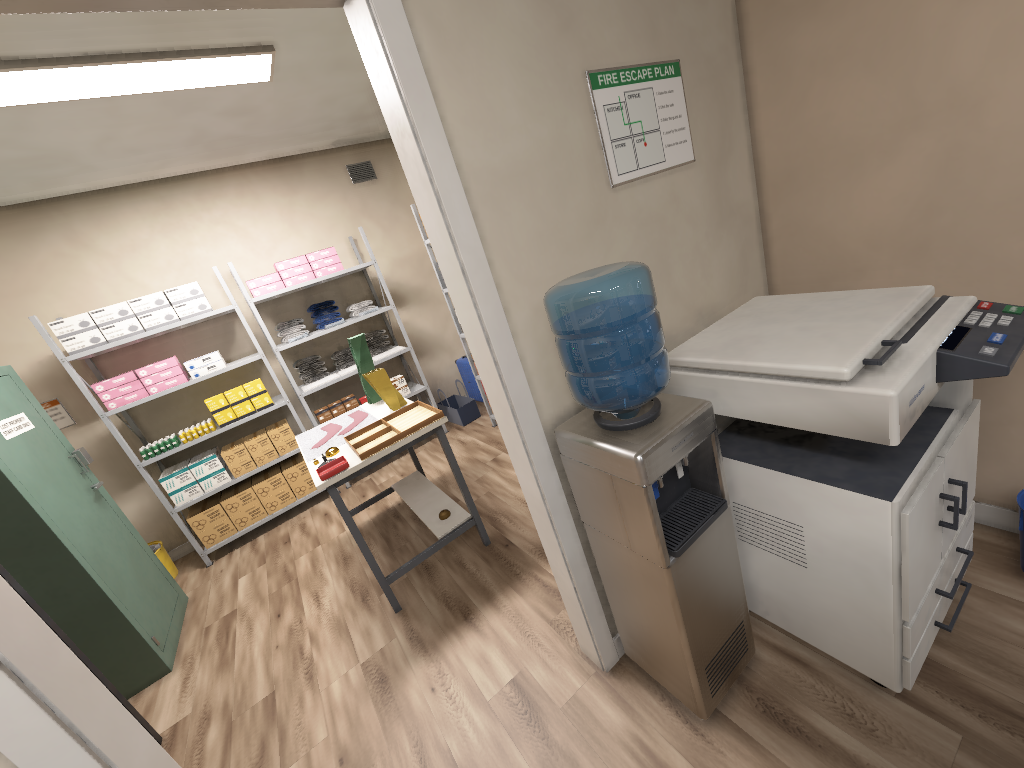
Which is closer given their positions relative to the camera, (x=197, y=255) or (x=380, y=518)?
(x=380, y=518)

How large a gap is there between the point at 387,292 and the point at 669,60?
9.160 feet

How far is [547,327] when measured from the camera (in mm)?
1186

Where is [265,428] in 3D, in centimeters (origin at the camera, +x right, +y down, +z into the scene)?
(-217.8, 39.3, 362.4)

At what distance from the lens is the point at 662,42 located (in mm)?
1304

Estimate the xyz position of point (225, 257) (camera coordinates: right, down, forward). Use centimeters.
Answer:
(-233.0, -102.9, 333.7)

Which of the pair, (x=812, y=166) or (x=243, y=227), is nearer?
(x=812, y=166)

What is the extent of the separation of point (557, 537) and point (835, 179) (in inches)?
62.55

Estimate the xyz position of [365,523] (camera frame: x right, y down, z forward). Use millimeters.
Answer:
(-1060, 1009, 2968)

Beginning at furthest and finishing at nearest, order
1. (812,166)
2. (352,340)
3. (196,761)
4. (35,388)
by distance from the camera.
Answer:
(35,388)
(352,340)
(196,761)
(812,166)

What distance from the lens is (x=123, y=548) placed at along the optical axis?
7.758ft

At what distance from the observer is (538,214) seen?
3.697 ft

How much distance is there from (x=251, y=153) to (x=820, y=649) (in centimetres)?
441.0

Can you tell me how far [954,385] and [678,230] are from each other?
884 millimetres

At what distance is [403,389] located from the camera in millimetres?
3792

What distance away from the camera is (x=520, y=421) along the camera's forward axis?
1.155m

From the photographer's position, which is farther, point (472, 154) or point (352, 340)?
point (352, 340)

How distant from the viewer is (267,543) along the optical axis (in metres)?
3.154

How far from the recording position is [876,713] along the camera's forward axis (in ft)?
3.797

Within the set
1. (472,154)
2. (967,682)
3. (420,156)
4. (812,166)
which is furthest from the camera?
(812,166)

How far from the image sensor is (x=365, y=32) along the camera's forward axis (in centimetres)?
89.8

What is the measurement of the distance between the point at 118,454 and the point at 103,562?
1383 millimetres

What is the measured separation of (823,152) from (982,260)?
59.2cm
